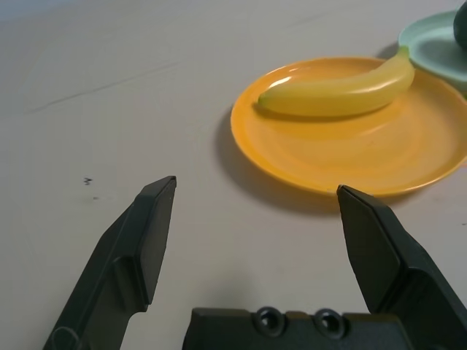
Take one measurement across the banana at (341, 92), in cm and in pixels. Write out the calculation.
True span: about 12.8 cm
Opposite edges: (277, 112), (413, 70)
Apparent span = sqrt((413 - 277)^2 + (112 - 70)^2) = 142 px
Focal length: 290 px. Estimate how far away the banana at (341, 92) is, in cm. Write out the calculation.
Distance = focal length * true span / apparent span = 290 * 12.8 / 142 = 26.1 cm
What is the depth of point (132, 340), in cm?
15.8
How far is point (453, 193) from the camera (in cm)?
18.8
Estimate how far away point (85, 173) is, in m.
0.26
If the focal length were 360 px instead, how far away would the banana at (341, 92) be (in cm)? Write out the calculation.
Distance = focal length * true span / apparent span = 360 * 12.8 / 142 = 32.5 cm
